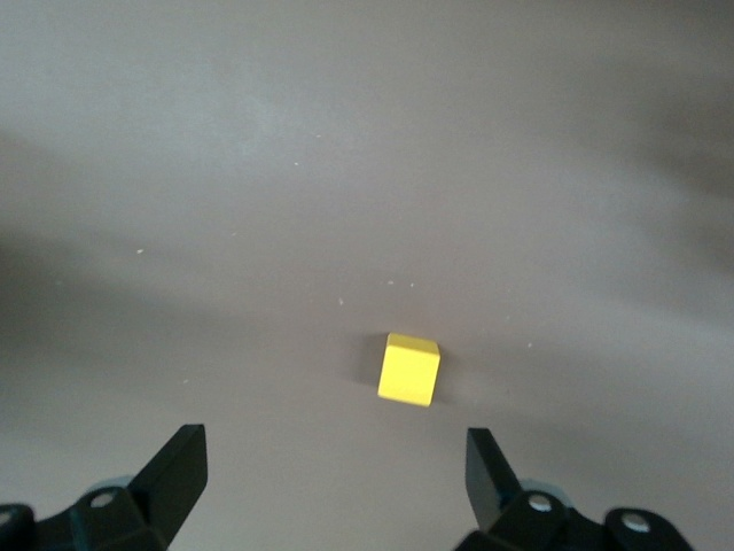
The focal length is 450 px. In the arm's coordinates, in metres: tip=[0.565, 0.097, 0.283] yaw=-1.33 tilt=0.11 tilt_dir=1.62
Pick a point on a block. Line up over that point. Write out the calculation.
Block: pixel (408, 371)
Going straight down, the gripper lands at: (386, 309)
Gap right in the picture ~ 0.023 m
Gap up in the picture ~ -0.050 m
Picture right, in the arm's axes = (cos(yaw), sin(yaw)) = (cos(-1.33), sin(-1.33)) = (0.238, -0.971)
Picture up, in the arm's axes = (-sin(yaw), cos(yaw)) = (0.971, 0.238)
Move = gap right * picture right + gap up * picture up = 0.023 * (0.238, -0.971) + (-0.050) * (0.971, 0.238) = (-0.043, -0.034) m
Goal = tip + move = (0.565, 0.097) + (-0.043, -0.034) = (0.522, 0.063) m
Length of the move = sqrt((-0.043)**2 + (-0.034)**2) = 0.055 m
Already lined up (within 0.02 m)? 0.055 >= 0.02, so no
